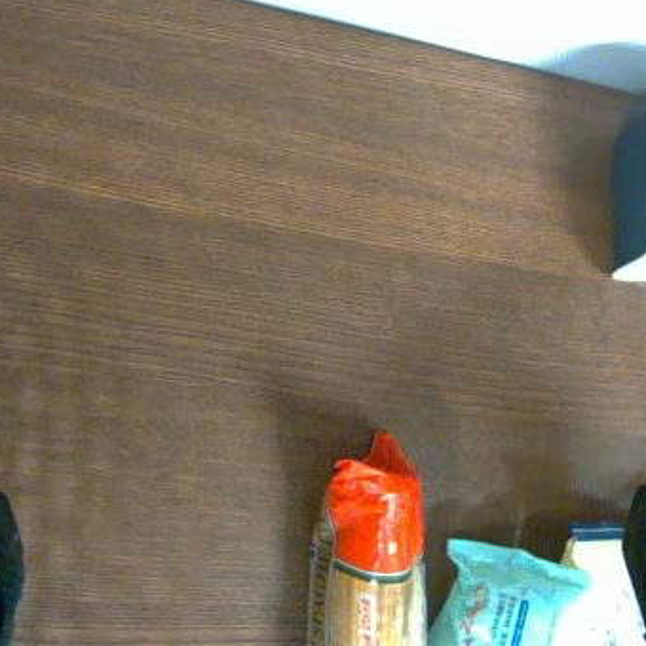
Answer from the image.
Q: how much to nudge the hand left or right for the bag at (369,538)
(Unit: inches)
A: About 0.9 inches right, I think.
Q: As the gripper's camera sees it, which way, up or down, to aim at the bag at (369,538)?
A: Camera frame says down.
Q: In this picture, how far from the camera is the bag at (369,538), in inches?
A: 13.1 inches or so.
